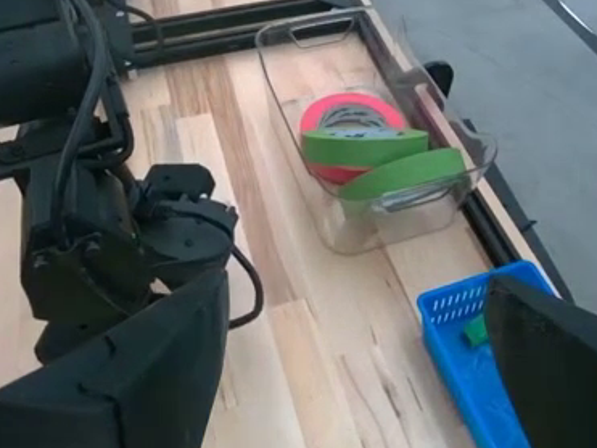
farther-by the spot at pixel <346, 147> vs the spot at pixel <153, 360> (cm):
39
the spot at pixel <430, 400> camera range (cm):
44
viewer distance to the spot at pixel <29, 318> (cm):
48
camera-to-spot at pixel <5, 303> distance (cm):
49
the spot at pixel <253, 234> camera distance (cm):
54
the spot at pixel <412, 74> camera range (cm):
63
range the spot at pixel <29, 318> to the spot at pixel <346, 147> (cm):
33
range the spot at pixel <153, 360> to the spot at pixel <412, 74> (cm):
62
